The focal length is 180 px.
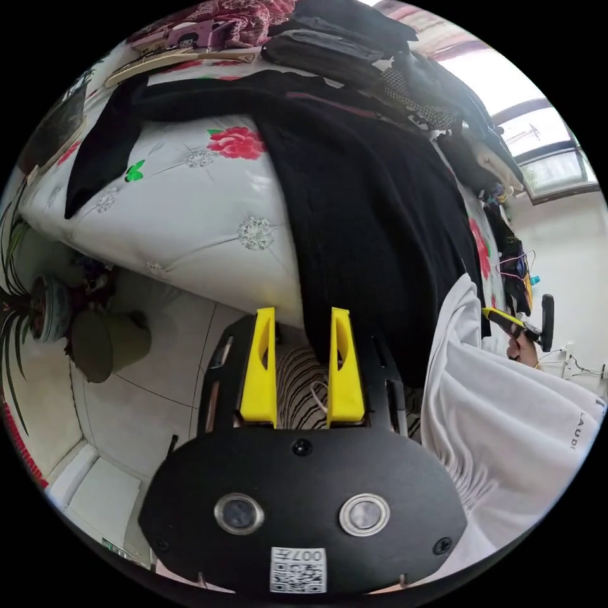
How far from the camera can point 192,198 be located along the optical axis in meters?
0.140

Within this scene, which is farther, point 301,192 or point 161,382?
point 161,382

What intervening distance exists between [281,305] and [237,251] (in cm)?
7.2

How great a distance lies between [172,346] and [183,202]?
989mm

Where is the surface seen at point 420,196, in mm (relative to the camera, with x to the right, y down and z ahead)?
(208, -203, 244)

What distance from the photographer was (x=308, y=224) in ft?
0.570

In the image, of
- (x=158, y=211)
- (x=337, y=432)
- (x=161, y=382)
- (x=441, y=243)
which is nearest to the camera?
(x=337, y=432)

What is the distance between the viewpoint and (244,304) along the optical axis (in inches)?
7.96

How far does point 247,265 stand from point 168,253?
0.088 meters

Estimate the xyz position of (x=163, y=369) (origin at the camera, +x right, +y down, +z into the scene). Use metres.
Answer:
(-0.828, 0.350, 0.796)

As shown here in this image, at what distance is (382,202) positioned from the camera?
197 millimetres

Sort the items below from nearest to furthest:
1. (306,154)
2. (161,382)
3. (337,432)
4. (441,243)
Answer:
1. (337,432)
2. (306,154)
3. (441,243)
4. (161,382)

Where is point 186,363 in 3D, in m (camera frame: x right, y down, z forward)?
(-0.670, 0.307, 0.838)

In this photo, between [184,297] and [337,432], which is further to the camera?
[184,297]

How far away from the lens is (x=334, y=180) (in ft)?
0.609

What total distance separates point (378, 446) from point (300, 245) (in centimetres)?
16.9

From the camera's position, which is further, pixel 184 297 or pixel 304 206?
pixel 184 297

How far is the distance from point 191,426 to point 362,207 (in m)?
1.265

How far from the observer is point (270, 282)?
17.8cm

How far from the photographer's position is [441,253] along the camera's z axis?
0.820 feet

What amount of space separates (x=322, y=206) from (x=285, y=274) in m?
0.088

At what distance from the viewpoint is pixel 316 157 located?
0.593ft

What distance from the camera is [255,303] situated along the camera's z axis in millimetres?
195
